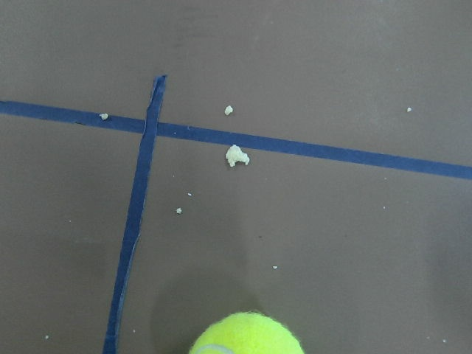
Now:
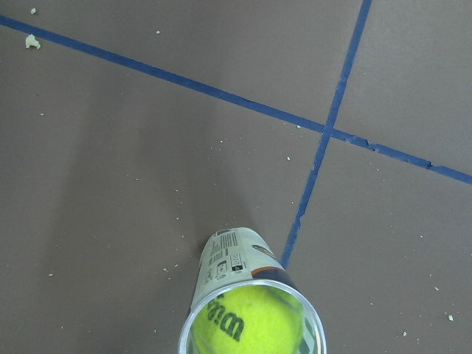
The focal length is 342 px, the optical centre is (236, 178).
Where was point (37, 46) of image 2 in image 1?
[246, 161]
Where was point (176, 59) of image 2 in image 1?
[443, 141]
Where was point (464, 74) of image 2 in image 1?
out of view
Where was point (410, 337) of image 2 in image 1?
out of view
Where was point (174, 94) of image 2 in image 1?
[456, 191]
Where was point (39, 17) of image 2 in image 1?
[237, 117]
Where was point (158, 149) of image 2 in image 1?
[458, 281]
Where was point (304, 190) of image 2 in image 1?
out of view
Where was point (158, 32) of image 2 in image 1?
[408, 108]
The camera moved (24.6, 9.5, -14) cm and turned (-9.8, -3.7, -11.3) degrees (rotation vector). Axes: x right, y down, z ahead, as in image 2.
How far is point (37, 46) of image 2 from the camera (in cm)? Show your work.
In image 1: (246, 161)
Lens distortion: small
Corrected for the turn = (246, 161) rotated by (9.8, 3.7, 11.3) degrees = (278, 106)
Parallax in x = 278 - 37 = 241 px
Pixels from centre = 278 - 236 = 42 px
Depth = (focal length * move right - pixels from centre * move ahead) / parallax = (342 * 24.6 - 42 * (-14)) / 241 = (8413.2 - (-588)) / 241 = 9001.2 / 241 = 37.3 cm
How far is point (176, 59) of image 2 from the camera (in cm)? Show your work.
In image 1: (443, 141)
Lens distortion: small
Corrected for the turn = (443, 141) rotated by (9.8, 3.7, 11.3) degrees = (489, 125)
Parallax in x = 489 - 176 = 313 px
Pixels from centre = 489 - 236 = 253 px
Depth = (focal length * move right - pixels from centre * move ahead) / parallax = (342 * 24.6 - 253 * (-14)) / 313 = (8413.2 - (-3542)) / 313 = 11955.2 / 313 = 38.2 cm
